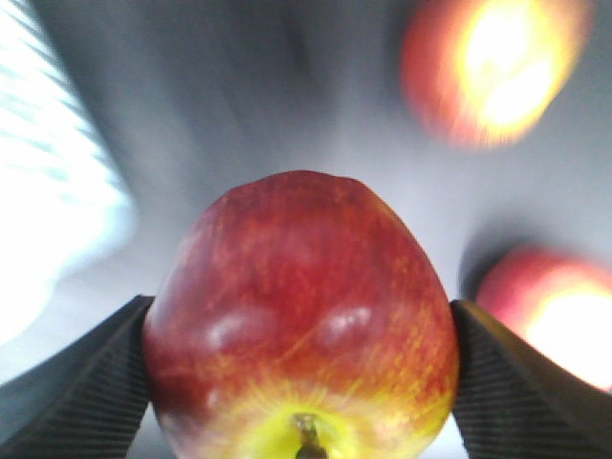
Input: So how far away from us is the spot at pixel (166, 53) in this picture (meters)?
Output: 0.261
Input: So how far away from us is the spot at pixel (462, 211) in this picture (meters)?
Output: 0.321
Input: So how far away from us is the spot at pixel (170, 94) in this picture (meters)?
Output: 0.265
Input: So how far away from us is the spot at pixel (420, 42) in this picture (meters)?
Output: 0.223
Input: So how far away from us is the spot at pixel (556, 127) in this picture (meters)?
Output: 0.291
